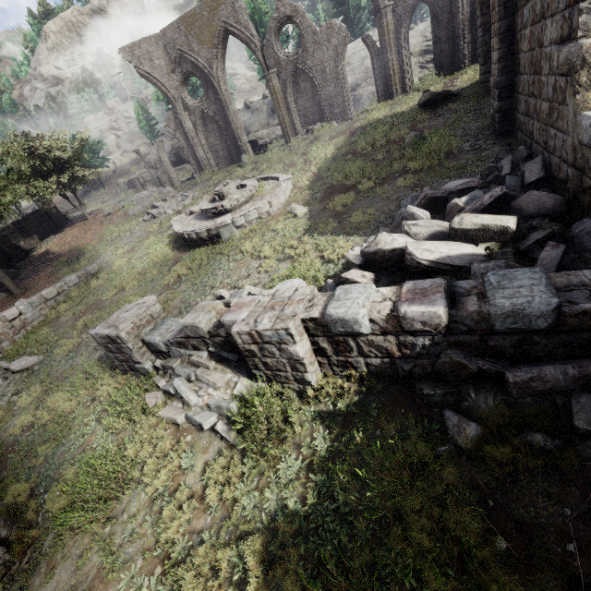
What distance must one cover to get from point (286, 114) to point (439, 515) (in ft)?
80.0

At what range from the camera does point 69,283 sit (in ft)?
49.6

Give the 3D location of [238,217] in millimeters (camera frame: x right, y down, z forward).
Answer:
(-2318, -3185, 12062)

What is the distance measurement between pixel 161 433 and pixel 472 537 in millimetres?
5474

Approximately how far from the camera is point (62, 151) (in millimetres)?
23328

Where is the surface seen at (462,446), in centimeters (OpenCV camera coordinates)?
(222, 201, 393)

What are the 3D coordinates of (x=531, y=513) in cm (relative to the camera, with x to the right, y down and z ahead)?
(264, 244, 330)

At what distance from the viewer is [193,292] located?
10.4m

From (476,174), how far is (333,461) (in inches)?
336

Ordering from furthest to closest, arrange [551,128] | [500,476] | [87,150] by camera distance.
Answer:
[87,150]
[551,128]
[500,476]

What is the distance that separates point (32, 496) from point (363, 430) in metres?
7.16

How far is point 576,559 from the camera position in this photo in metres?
2.96

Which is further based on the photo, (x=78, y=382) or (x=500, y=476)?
(x=78, y=382)

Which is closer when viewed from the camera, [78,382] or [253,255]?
[78,382]

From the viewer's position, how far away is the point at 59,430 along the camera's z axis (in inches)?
293

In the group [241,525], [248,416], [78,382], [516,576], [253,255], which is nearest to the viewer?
[516,576]

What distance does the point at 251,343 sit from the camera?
532 cm

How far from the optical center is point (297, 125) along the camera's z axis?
22.0 metres

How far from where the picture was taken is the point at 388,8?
57.4ft

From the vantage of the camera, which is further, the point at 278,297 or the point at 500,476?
the point at 278,297

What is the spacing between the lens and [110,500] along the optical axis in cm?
503

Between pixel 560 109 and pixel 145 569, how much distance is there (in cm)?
1064

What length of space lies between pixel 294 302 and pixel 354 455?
2609mm
